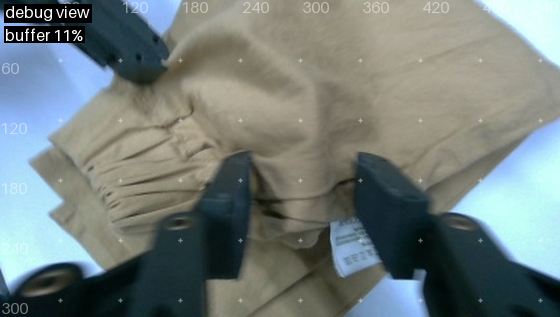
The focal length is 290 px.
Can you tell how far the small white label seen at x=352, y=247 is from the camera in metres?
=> That's 0.109 m.
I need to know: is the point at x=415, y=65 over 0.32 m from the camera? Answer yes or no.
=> no
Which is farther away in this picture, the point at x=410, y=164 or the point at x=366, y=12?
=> The more distant is the point at x=366, y=12.
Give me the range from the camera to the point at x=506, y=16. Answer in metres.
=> 0.158 m from the camera.
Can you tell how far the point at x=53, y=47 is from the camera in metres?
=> I'd estimate 0.201 m.
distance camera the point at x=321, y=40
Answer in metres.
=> Looks like 0.164 m.
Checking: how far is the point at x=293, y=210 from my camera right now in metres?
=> It's roughly 0.110 m from the lens.
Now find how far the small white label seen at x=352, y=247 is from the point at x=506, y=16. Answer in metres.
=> Close to 0.158 m.
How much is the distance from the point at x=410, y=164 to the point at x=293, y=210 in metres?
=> My estimate is 0.056 m.
